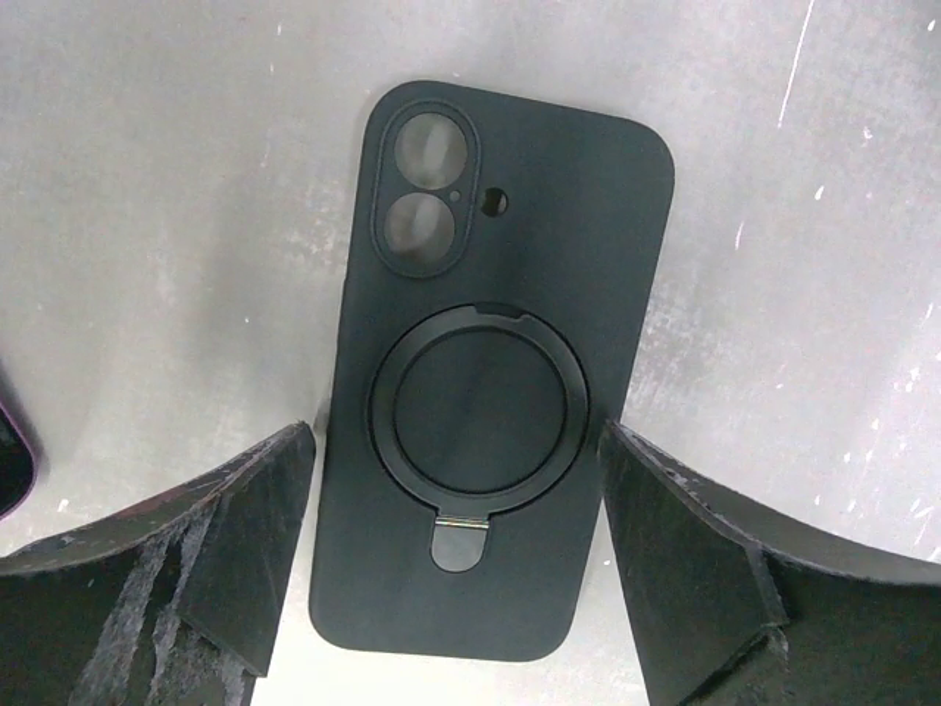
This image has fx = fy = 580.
Q: If the purple phone were pushed sideways toward the image's nearest edge, would it go right or left?
A: left
Q: With the camera held level facing south, which way from centre lies the purple phone, east or west?
A: east
